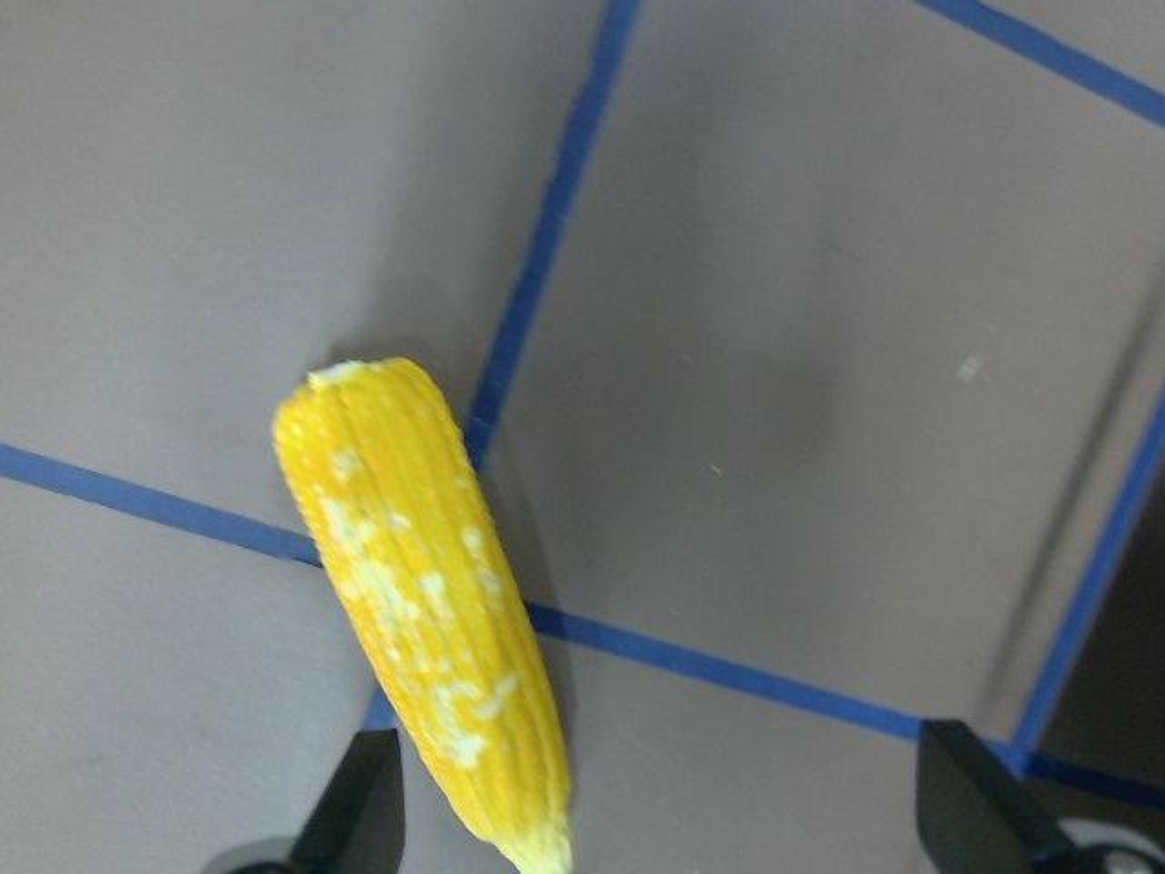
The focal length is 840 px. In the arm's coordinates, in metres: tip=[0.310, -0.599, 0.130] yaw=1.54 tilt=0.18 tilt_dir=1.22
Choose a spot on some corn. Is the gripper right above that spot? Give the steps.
Corn: at (374, 463)
Where the gripper would land: (560, 540)
Offset right in the image ≈ -0.057 m
Offset up in the image ≈ 0.039 m
Image right, in the arm's axes = (cos(yaw), sin(yaw)) = (cos(1.54), sin(1.54)) = (0.031, 1.000)
Image up, in the arm's axes = (-sin(yaw), cos(yaw)) = (-1.000, 0.031)
Move = offset right * image right + offset up * image up = -0.057 * (0.031, 1.000) + 0.039 * (-1.000, 0.031) = (-0.041, -0.056) m
New position = tip + move = (0.310, -0.599) + (-0.041, -0.056) = (0.269, -0.655) m
Length of the move = sqrt((-0.041)^2 + (-0.056)^2) = 0.069 m
Lined up (within 0.02 m)? 0.069 >= 0.02, so no
